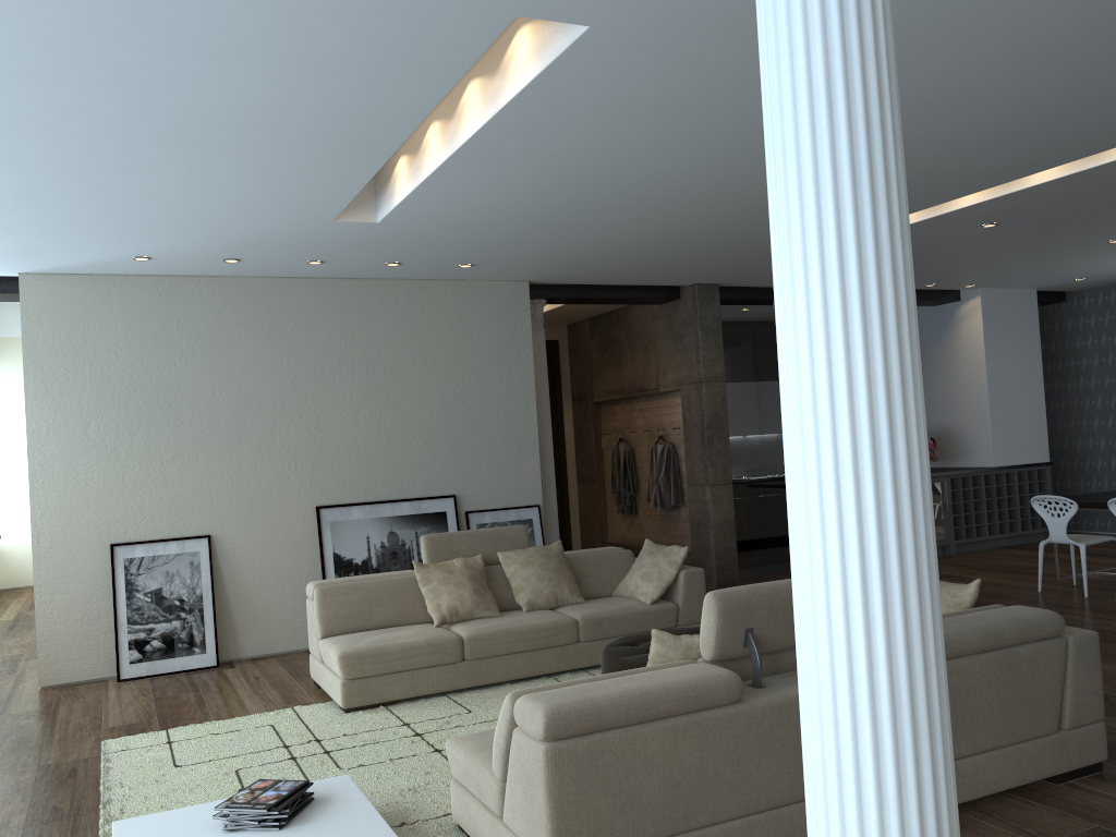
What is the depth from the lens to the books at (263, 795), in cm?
365.3
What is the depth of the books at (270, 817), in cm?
364.7
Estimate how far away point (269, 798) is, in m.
3.64
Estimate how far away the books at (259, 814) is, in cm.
364.8
